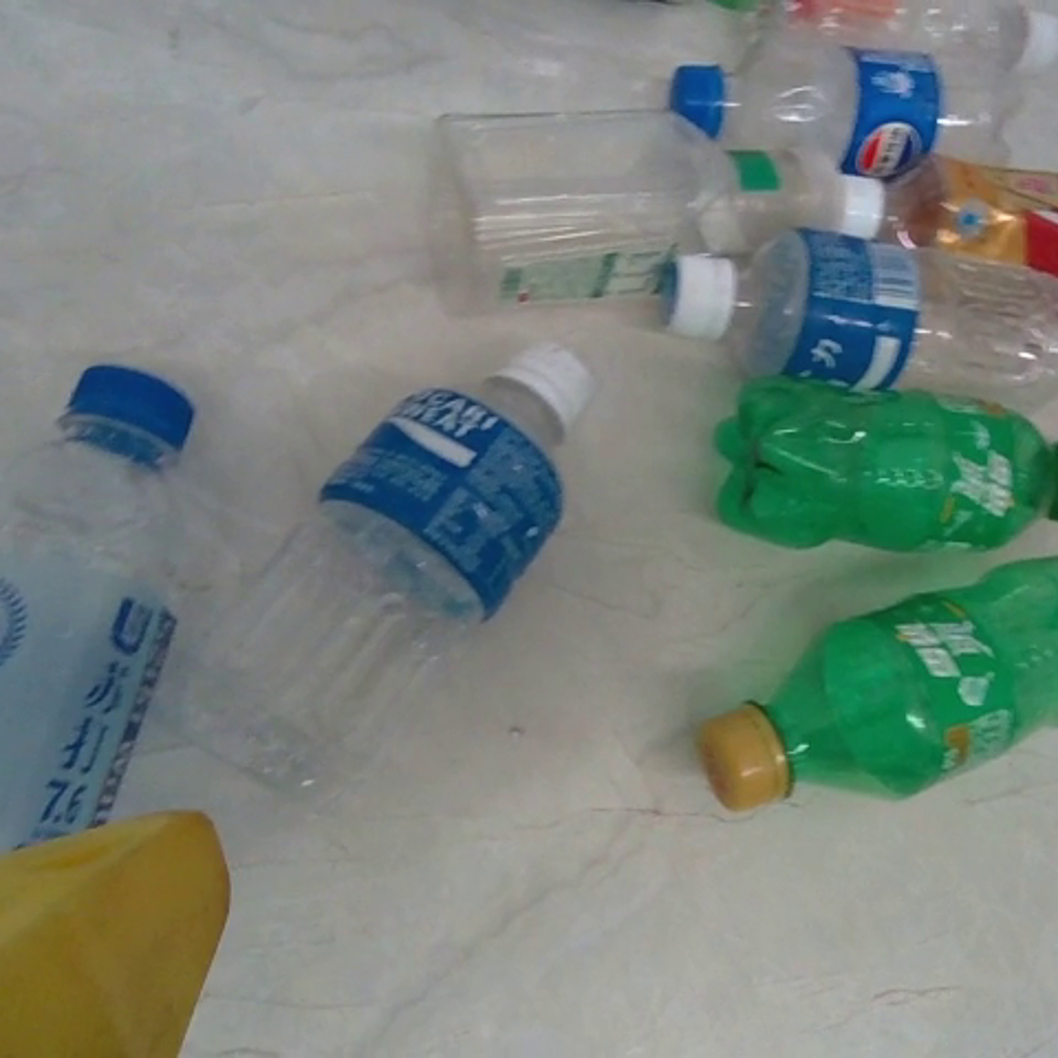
Which one is physically more compact, the green bottle located at (913, 693) or the white cap located at (702, 298)?
white cap
Relative to where the white cap located at (702, 298) is, is the blue-labelled bottle located at (67, 622) closer to the lens or farther from it?
closer
In this wrist photo, which way must the green bottle located at (913, 693) be shifted sideways to sit at the horizontal centre?
left
Give the horizontal direction the blue-labelled bottle located at (67, 622) has to move in to be centred in the image.
right
Compared with the white cap located at (702, 298), is the blue label located at (444, 468) on the right or the left in the picture?
left
As seen in the frame, should the green bottle located at (913, 693) be carried up or down to reach the white cap located at (702, 298)?
up
